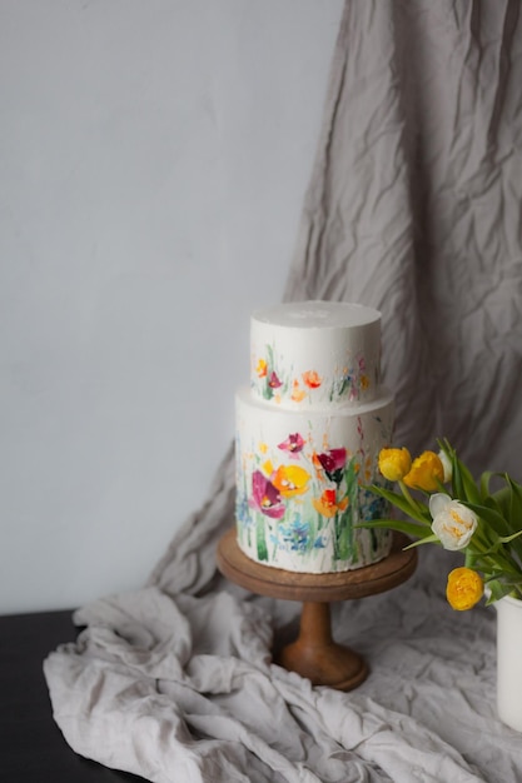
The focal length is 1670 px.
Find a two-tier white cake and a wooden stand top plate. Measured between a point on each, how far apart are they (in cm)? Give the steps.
Two-tier white cake: at (313, 439), depth ≈ 170.4 cm
Wooden stand top plate: at (314, 582), depth ≈ 171.8 cm
Offset in the image plane ≈ 14.7 cm
Depth offset = 171.8 − 170.4 = 1.4 cm
Straight-line distance = √(offset in the image plane² + depth offset²) = √(14.7² + 1.4²) = 14.8 cm
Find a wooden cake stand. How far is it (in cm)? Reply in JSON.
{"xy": [317, 608], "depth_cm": 181.1}
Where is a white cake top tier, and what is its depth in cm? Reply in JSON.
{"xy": [316, 354], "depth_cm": 169.7}
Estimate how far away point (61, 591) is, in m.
1.963
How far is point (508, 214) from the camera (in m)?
1.896
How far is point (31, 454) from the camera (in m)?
1.917
